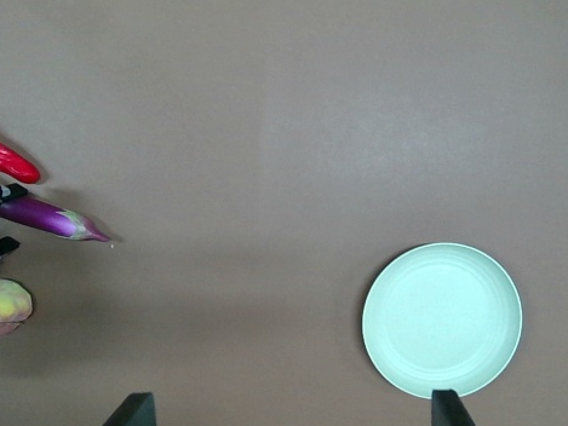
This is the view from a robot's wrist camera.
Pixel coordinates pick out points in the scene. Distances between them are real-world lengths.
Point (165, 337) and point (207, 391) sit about 0.101 m from each other.
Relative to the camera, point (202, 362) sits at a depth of 0.681 m.
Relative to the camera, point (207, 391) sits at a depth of 0.683 m.
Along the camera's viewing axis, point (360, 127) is 0.647 m out.
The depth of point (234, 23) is 0.653 m.
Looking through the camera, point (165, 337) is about 0.683 m away.
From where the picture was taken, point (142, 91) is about 0.668 m away.
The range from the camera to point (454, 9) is 0.628 m.
